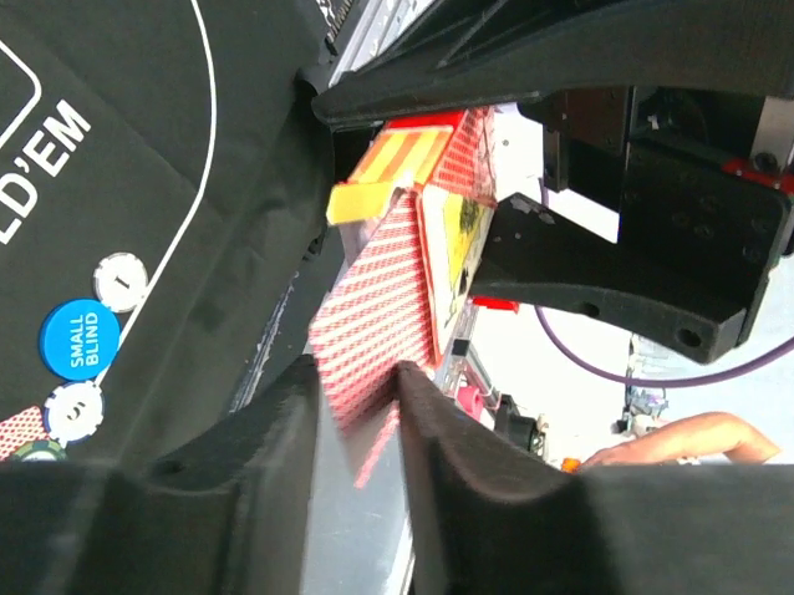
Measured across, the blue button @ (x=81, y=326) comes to 4.7 centimeters.
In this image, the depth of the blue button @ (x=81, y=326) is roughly 33.0 centimeters.
